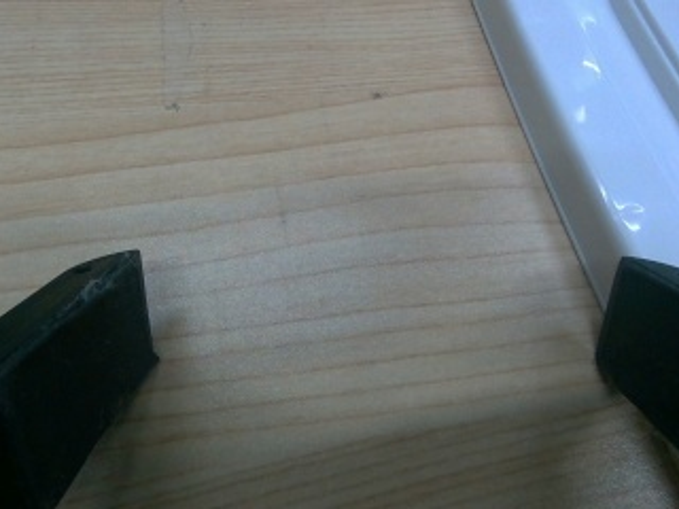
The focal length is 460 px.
The glossy white lid seen at <624, 128> and pixel <187, 410>: which of them is farther from the lens?
Answer:
the glossy white lid seen at <624, 128>
How much distance separates the camera from pixel <427, 111> in millimetres?
Answer:
approx. 125mm
What depth does the camera see pixel <353, 247> at in millimetres?
Answer:
approx. 107mm
distance camera pixel <266, 272>
In millimetres, please.
Answer:
approx. 104mm
What distance is pixel <351, 420> from the camera at in millimetres?
Answer:
approx. 91mm
What's the camera's distance to pixel <529, 308> in millimetres?
Answer:
approx. 102mm
Measure the glossy white lid seen at <624, 128> to pixel <187, 410>, straight line. In millimetres, please.
Answer:
approx. 122mm
What distance is pixel <230, 446> from the camera at in millimetres?
Answer:
approx. 89mm
